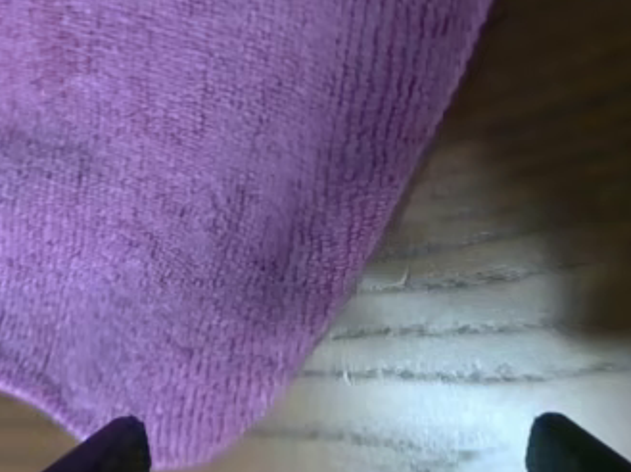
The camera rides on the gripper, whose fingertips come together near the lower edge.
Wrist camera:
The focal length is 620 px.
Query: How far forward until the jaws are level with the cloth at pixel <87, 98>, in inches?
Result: 2.2 inches
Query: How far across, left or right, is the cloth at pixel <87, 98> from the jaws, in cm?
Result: 5.0 centimeters left
